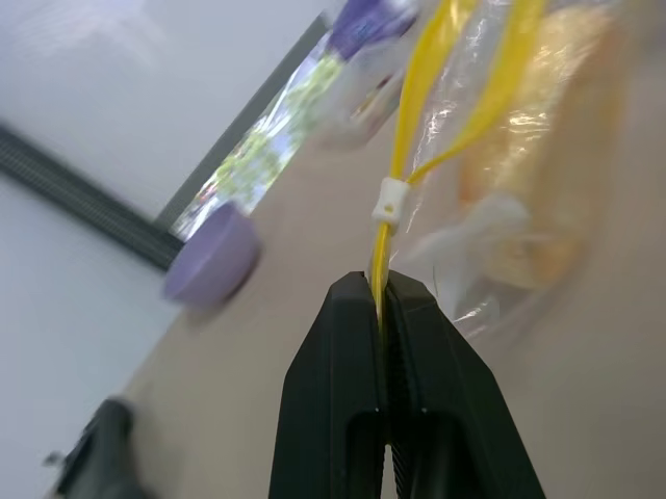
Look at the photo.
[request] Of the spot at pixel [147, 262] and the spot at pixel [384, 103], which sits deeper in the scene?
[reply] spot at pixel [147, 262]
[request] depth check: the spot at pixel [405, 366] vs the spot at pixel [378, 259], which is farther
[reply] spot at pixel [378, 259]
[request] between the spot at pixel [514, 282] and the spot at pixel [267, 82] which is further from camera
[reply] spot at pixel [267, 82]
